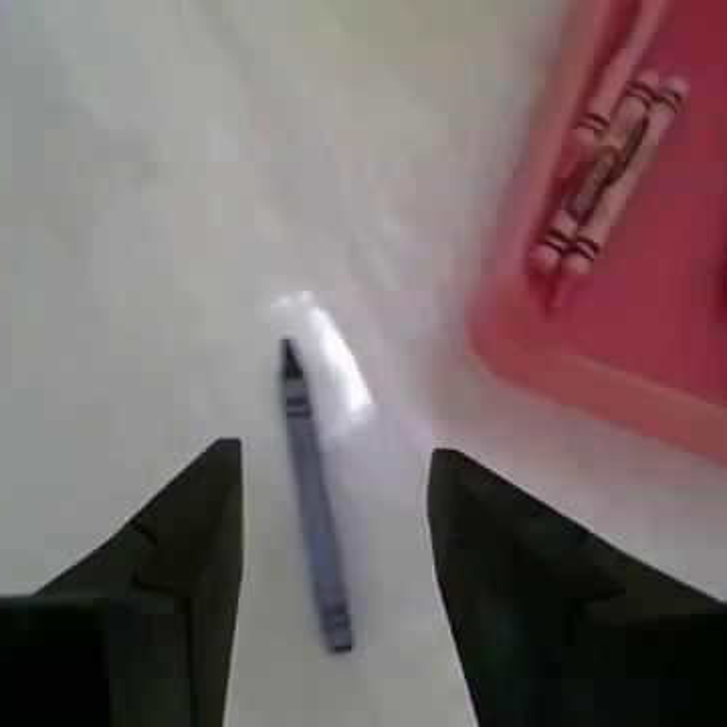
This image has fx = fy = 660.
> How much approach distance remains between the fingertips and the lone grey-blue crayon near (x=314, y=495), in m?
around 0.098 m
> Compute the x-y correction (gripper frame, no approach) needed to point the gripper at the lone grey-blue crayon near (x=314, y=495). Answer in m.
right: 0.002 m, down: 0.064 m
